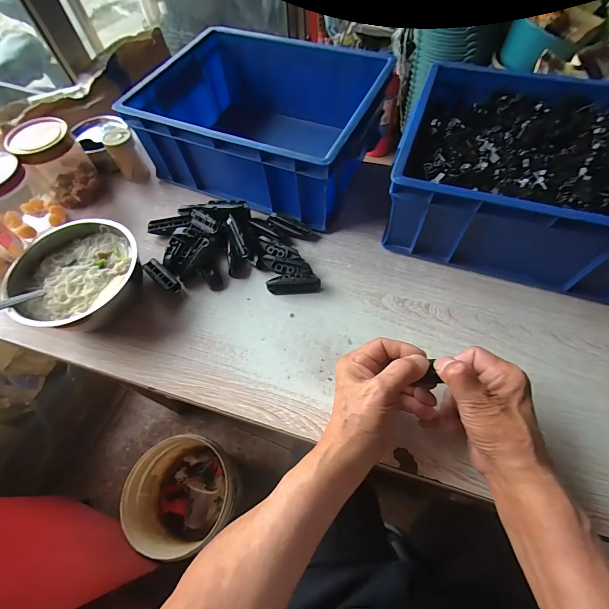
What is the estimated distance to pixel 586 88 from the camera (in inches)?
16.02

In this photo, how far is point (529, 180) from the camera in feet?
1.16

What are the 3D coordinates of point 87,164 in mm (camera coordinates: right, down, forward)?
(-366, -236, 542)

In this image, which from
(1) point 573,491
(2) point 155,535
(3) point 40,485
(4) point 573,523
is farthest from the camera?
(3) point 40,485

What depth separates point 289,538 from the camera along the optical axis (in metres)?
0.28

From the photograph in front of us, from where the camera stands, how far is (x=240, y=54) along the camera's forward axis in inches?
23.03

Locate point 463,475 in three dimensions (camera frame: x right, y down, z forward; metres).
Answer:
(0.160, 0.173, 0.325)

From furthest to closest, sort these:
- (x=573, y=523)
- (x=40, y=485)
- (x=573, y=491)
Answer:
(x=40, y=485)
(x=573, y=491)
(x=573, y=523)

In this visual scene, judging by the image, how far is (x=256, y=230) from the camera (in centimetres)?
47.4

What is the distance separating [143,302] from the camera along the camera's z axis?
437 mm

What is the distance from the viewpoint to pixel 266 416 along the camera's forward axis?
0.36 meters

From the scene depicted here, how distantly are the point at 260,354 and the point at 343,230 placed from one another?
0.756 ft

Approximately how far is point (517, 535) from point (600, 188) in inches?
14.22

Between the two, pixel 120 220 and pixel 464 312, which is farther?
pixel 120 220

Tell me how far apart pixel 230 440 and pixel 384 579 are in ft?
2.56

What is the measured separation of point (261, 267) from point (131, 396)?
96.7cm

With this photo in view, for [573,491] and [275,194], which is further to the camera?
[275,194]

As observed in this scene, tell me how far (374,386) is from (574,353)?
26.7 centimetres

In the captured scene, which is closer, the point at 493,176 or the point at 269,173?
the point at 493,176

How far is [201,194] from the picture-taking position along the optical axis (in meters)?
0.55

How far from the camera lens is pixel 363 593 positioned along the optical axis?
1.230 ft

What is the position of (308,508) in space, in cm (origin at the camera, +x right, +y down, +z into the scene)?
(0.4, 17.7, 27.9)

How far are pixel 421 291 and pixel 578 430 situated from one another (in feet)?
0.72
